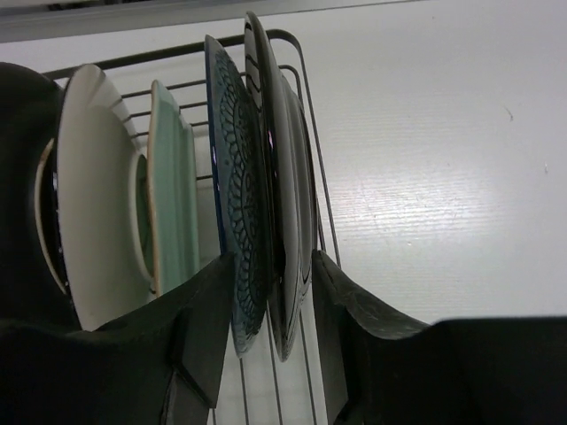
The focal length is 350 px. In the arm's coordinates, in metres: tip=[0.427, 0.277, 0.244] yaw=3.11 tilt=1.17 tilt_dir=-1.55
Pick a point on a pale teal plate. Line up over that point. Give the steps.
Pale teal plate: at (172, 179)
Where the gripper would land: (272, 260)
Gap right in the picture ~ -0.060 m
Gap up in the picture ~ 0.050 m
Picture right, in the arm's axes = (cos(yaw), sin(yaw)) = (cos(3.11), sin(3.11)) = (-1.000, 0.032)
Picture up, in the arm's axes = (-sin(yaw), cos(yaw)) = (-0.032, -1.000)
Move = gap right * picture right + gap up * picture up = -0.060 * (-1.000, 0.032) + 0.050 * (-0.032, -1.000) = (0.058, -0.052) m
Goal = tip + move = (0.427, 0.277) + (0.058, -0.052) = (0.485, 0.225) m
Length of the move = sqrt(0.058**2 + (-0.052)**2) = 0.078 m
Lined up before moving (within 0.02 m)? 0.078 >= 0.02, so no
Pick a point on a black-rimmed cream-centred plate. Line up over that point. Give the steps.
Black-rimmed cream-centred plate: at (101, 168)
Where the gripper would land: (272, 260)
Gap right in the picture ~ -0.103 m
Gap up in the picture ~ 0.059 m
Picture right, in the arm's axes = (cos(yaw), sin(yaw)) = (cos(3.11), sin(3.11)) = (-1.000, 0.032)
Picture up, in the arm's axes = (-sin(yaw), cos(yaw)) = (-0.032, -1.000)
Move = gap right * picture right + gap up * picture up = -0.103 * (-1.000, 0.032) + 0.059 * (-0.032, -1.000) = (0.101, -0.062) m
Goal = tip + move = (0.427, 0.277) + (0.101, -0.062) = (0.528, 0.215) m
Length of the move = sqrt(0.101**2 + (-0.062)**2) = 0.119 m
Lined up before moving (within 0.02 m)? 0.119 >= 0.02, so no
